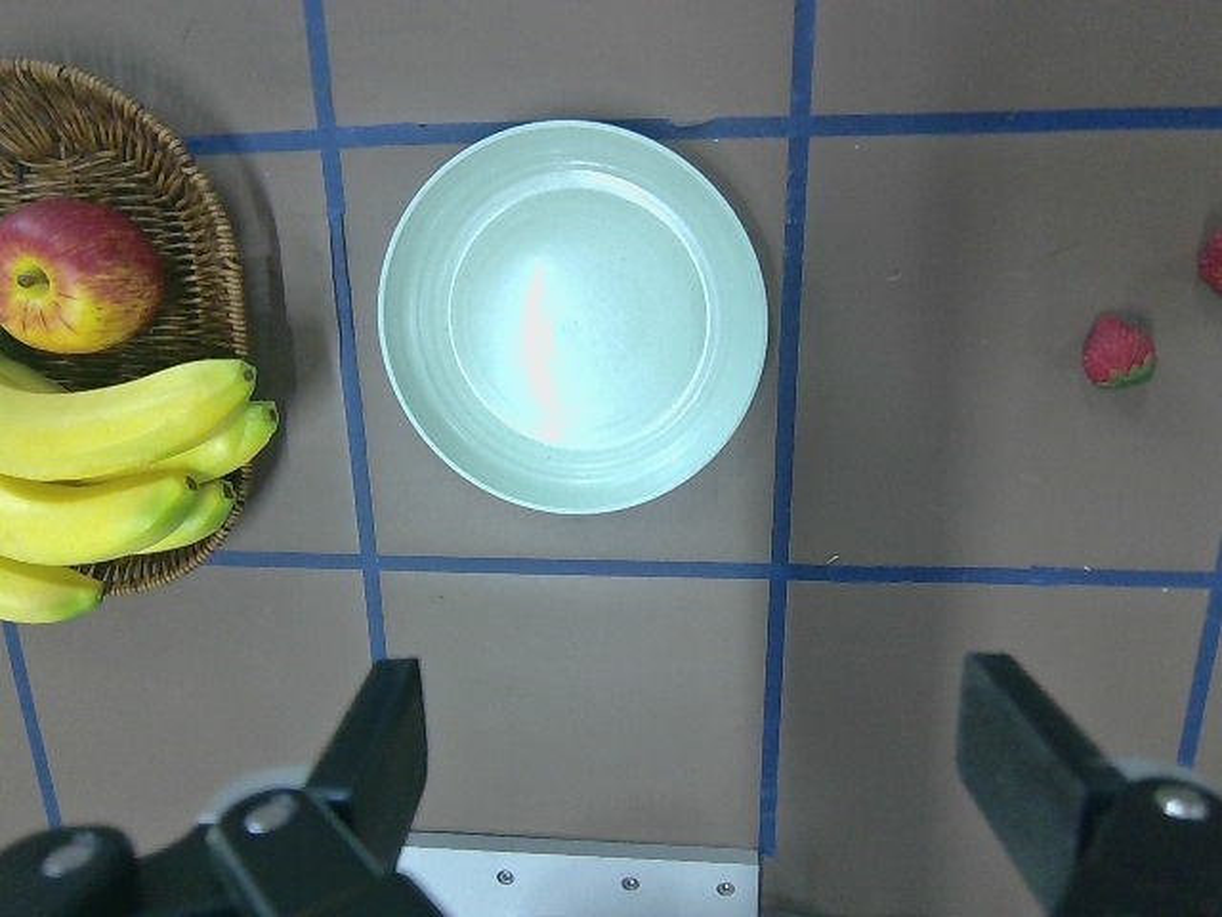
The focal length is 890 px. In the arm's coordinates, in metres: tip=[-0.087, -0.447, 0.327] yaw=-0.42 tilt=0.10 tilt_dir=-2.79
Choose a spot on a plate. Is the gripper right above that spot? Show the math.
Plate: at (575, 304)
Where the gripper would land: (705, 363)
Error right in the image ≈ -0.068 m
Error up in the image ≈ 0.031 m
Image right, in the arm's axes = (cos(yaw), sin(yaw)) = (cos(-0.42), sin(-0.42)) = (0.913, -0.408)
Image up, in the arm's axes = (-sin(yaw), cos(yaw)) = (0.408, 0.913)
Move = error right × image right + error up × image up = -0.068 × (0.913, -0.408) + 0.031 × (0.408, 0.913) = (-0.049, 0.056) m
New position = tip + move = (-0.087, -0.447) + (-0.049, 0.056) = (-0.136, -0.391) m
Distance to move = √((-0.049)² + 0.056²) = 0.074 m
Lined up (within 0.02 m)? 0.074 ≥ 0.02, so no
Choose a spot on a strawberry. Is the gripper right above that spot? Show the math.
Strawberry: at (1117, 354)
Where the gripper would land: (705, 363)
Error right in the image ≈ 0.198 m
Error up in the image ≈ 0.007 m
Image right, in the arm's axes = (cos(yaw), sin(yaw)) = (cos(-0.42), sin(-0.42)) = (0.913, -0.408)
Image up, in the arm's axes = (-sin(yaw), cos(yaw)) = (0.408, 0.913)
Move = error right × image right + error up × image up = 0.198 × (0.913, -0.408) + 0.007 × (0.408, 0.913) = (0.184, -0.074) m
New position = tip + move = (-0.087, -0.447) + (0.184, -0.074) = (0.097, -0.521) m
Distance to move = √(0.184² + (-0.074)²) = 0.198 m
Lined up (within 0.02 m)? 0.198 ≥ 0.02, so no
